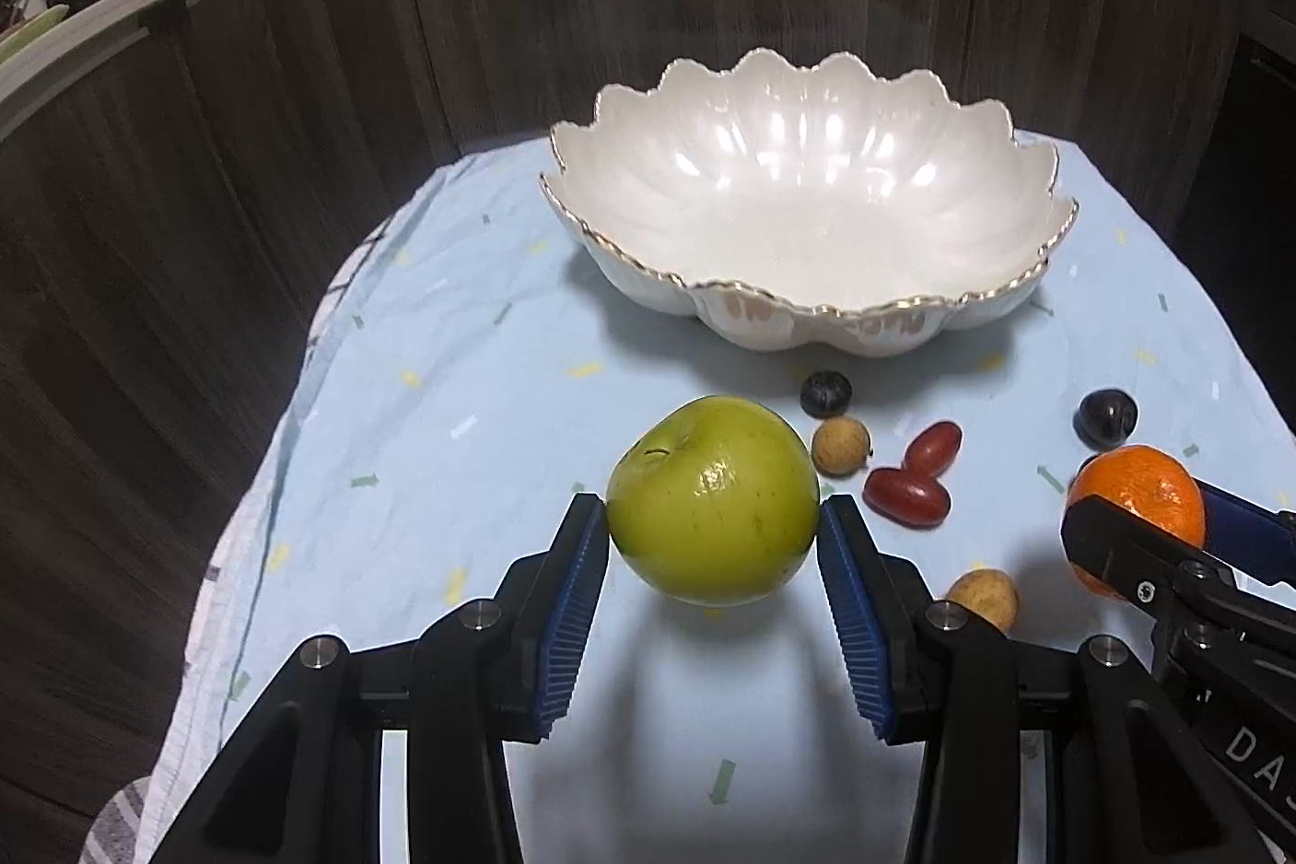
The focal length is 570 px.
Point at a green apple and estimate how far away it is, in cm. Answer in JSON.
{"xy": [715, 500], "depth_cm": 10.5}
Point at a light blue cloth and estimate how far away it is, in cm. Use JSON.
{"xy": [461, 385], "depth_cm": 25.3}
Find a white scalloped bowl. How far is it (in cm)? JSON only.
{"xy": [811, 311], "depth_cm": 19.9}
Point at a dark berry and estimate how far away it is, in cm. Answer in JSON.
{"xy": [827, 391], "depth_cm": 23.2}
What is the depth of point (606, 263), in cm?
22.3
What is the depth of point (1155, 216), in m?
0.636
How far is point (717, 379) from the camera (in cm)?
25.2
